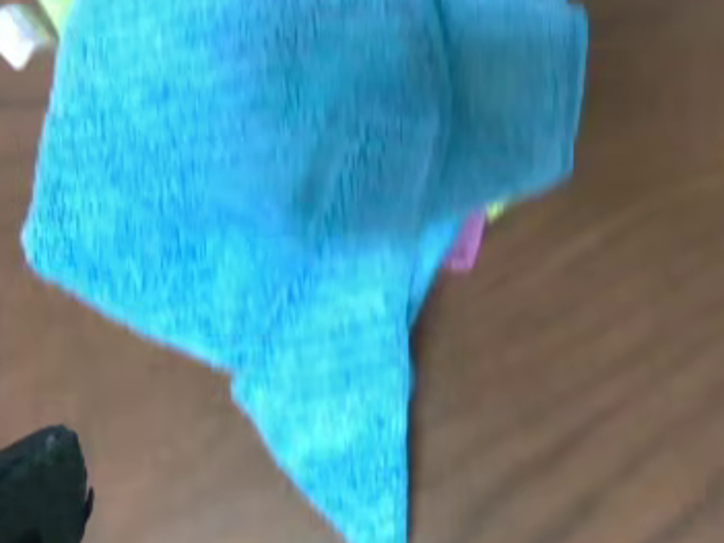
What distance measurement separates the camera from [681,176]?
0.790 feet

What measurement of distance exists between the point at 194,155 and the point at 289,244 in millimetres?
38

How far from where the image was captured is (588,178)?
9.67 inches

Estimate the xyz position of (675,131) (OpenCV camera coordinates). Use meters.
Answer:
(0.119, -0.053, 0.244)

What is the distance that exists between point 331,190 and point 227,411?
100 mm

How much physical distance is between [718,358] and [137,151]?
0.20 m

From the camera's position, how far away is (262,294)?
0.21 m

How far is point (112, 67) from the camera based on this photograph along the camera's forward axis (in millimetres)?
204

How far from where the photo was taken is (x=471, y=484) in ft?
0.77

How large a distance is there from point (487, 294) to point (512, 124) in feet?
0.24

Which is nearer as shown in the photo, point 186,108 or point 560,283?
point 186,108

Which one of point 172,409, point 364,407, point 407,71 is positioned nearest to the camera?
point 407,71

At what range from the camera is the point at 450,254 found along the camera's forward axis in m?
0.23

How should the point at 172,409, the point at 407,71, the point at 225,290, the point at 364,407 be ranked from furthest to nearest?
the point at 172,409, the point at 364,407, the point at 225,290, the point at 407,71

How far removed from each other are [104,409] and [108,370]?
1.4 cm

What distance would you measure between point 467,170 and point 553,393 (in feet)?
0.29

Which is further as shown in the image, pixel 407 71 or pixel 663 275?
pixel 663 275

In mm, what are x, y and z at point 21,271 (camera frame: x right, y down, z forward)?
(-134, 0, 271)

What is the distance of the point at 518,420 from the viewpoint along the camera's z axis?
9.31 inches

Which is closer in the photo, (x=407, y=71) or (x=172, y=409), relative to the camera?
(x=407, y=71)

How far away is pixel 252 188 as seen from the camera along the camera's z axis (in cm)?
19.9

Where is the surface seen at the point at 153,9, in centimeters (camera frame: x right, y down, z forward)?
(-6.3, -7.9, 20.2)

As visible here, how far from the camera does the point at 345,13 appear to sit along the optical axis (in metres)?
0.19
